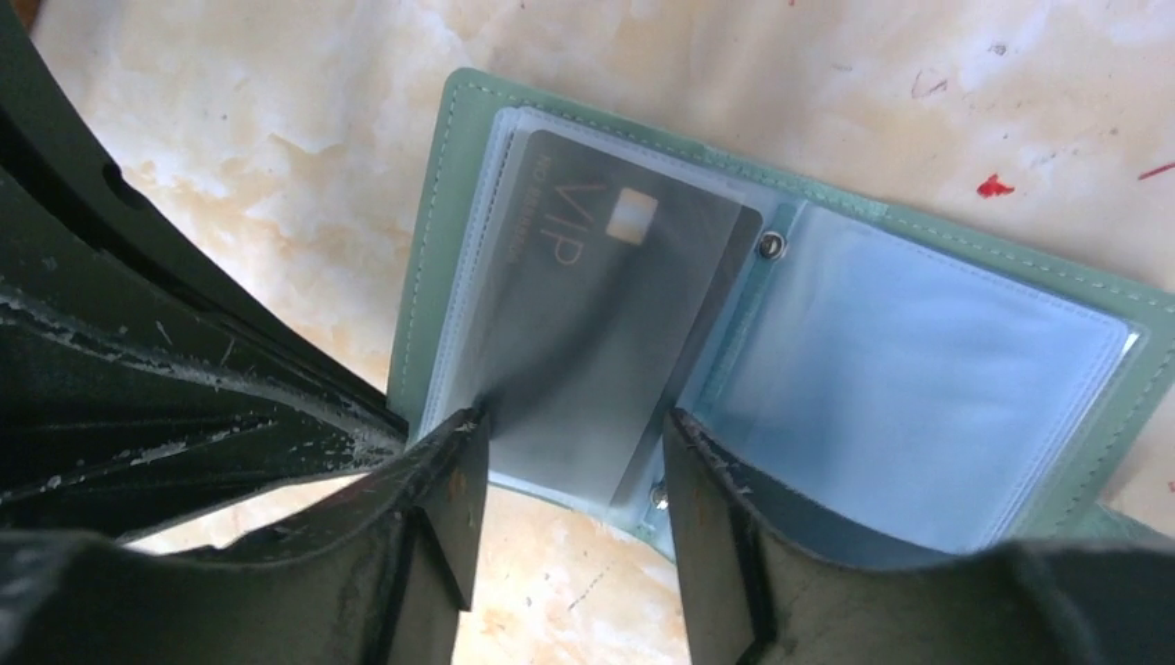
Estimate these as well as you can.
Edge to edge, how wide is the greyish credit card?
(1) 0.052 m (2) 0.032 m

(1) 0.052 m

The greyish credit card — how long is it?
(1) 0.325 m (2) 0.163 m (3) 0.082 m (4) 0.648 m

(3) 0.082 m

